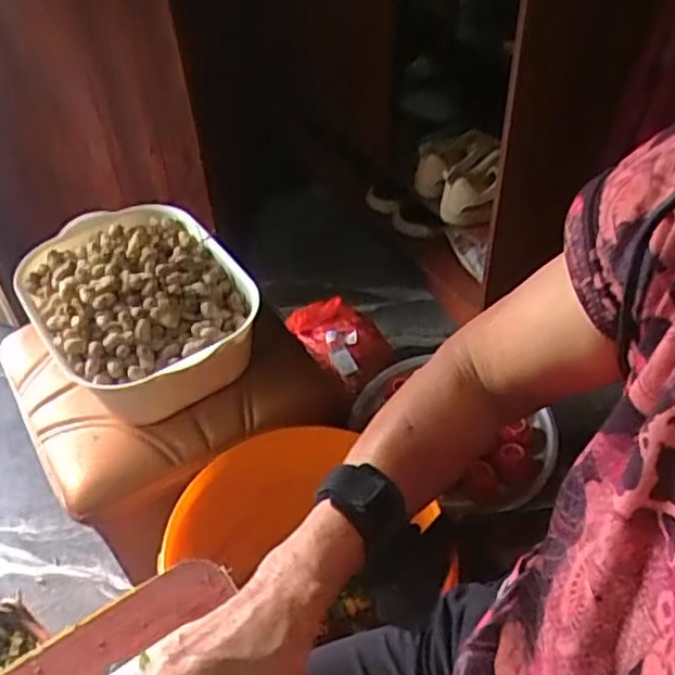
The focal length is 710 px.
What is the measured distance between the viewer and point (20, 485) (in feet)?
4.24

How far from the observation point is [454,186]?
53.30 inches

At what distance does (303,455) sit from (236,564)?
17.7 cm

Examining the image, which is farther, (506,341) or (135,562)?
(135,562)

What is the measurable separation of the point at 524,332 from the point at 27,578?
1.01 metres

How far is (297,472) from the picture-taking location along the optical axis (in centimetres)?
93.2

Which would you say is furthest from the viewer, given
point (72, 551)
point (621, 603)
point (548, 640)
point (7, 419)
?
point (7, 419)

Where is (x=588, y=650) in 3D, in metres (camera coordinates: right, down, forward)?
(0.109, 0.136, 0.309)

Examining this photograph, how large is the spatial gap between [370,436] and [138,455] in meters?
0.47

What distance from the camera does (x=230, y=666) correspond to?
0.35 m

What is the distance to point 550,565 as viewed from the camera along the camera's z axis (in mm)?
383

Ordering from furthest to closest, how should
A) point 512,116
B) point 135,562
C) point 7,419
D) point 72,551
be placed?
point 7,419 > point 72,551 > point 512,116 > point 135,562

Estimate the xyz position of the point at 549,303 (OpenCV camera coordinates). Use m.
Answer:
(0.118, -0.019, 0.396)

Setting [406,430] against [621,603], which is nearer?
[621,603]

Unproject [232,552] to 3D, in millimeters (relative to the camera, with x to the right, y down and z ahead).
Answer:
(-137, 282, 929)

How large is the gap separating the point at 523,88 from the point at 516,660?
2.772 feet

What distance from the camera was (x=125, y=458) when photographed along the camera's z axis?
84.0 centimetres

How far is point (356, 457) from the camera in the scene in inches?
17.84

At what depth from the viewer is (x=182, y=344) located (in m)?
0.83

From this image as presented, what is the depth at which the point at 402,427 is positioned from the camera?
1.484 ft

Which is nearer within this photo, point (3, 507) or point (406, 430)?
point (406, 430)

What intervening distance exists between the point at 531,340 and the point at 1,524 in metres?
1.11

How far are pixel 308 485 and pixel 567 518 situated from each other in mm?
630
